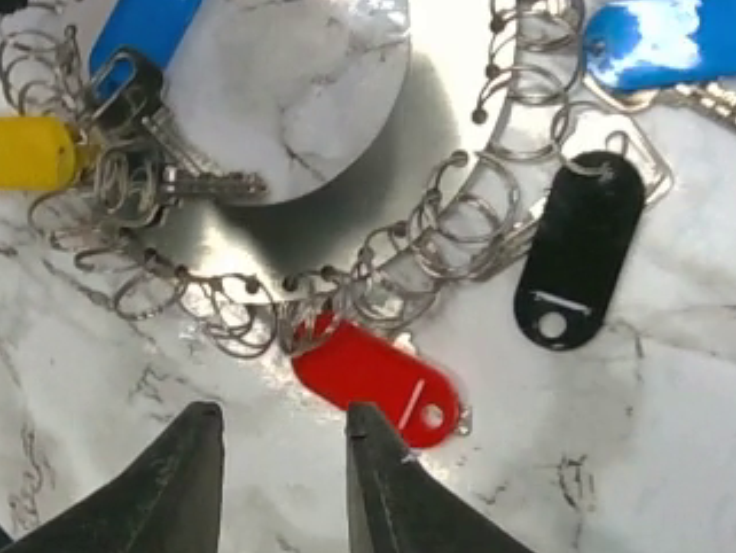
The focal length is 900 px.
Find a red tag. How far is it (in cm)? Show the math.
Position in the image: (379, 382)
Opposite edges: (294, 336), (463, 428)
Apparent span = sqrt((463 - 294)**2 + (428 - 336)**2) = 192 px
True span ~ 5.1 cm
Distance = focal length * true span / apparent span = 900 * 5.1 / 192 = 23.9 cm
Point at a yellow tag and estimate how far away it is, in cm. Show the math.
Position in the image: (19, 152)
Opposite edges: (26, 115), (26, 191)
Apparent span = 191 - 115 = 76 px
True span ~ 2.2 cm
Distance = focal length * true span / apparent span = 900 * 2.2 / 76 = 26.1 cm
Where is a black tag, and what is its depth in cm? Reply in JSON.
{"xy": [576, 253], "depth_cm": 21.4}
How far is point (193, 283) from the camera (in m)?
0.26
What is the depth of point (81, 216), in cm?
27.2
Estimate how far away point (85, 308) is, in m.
0.27
